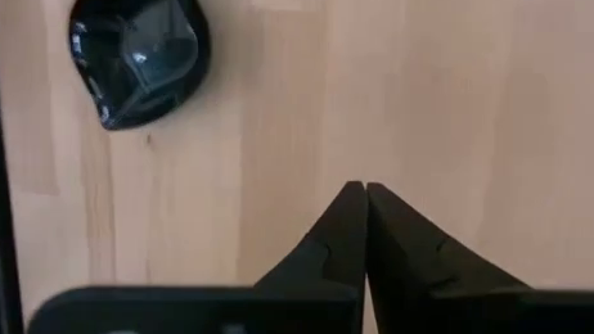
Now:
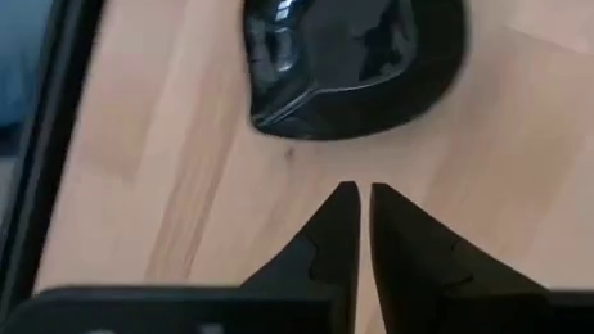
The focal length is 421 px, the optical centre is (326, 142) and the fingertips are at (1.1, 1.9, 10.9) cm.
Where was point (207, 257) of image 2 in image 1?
[123, 239]
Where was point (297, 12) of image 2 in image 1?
[112, 39]
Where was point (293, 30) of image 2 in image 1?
[116, 53]
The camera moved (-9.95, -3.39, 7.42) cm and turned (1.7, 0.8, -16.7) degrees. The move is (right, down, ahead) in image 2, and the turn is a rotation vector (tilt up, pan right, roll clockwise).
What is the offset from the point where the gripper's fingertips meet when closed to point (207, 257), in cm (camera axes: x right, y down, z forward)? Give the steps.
In image 1: (123, 239)
Lens distortion: small
Without the rotation = (123, 239) rotated by (-1.7, -0.8, 16.7) degrees = (93, 189)
Disparity in x = 93 − 207 = -114 px
Pixels from centre = 93 − 326 = -233 px
Depth = (focal length × move right − pixels from centre × move ahead) ÷ disparity = (421 × (-9.95) − (-233) × 7.42) ÷ (-114) = (-4188.95 − (-1728.86)) ÷ (-114) = -2460.09 ÷ (-114) = 21.6 cm
Right of the camera = (x − centre x) × depth ÷ focal length = (207 − 326) × 21.6 ÷ 421 = -6.1 cm
Down from the camera = (y − centre y) × depth ÷ focal length = (257 − 142) × 21.6 ÷ 421 = 5.9 cm
From the fingertips = (right, down, depth) − fingertips = (-6.1, 5.9, 21.6) − (1.1, 1.9, 10.9) = (-7.2, 4.0, 10.7) cm
Is that point where the fingertips would close? no
